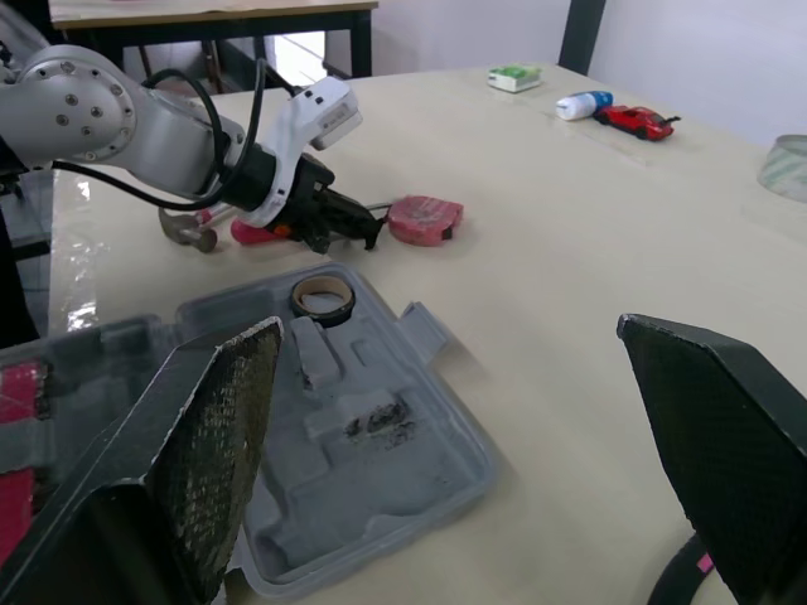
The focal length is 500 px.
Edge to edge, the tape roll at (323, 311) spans 42 millimetres.
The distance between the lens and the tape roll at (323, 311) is 329 millimetres.
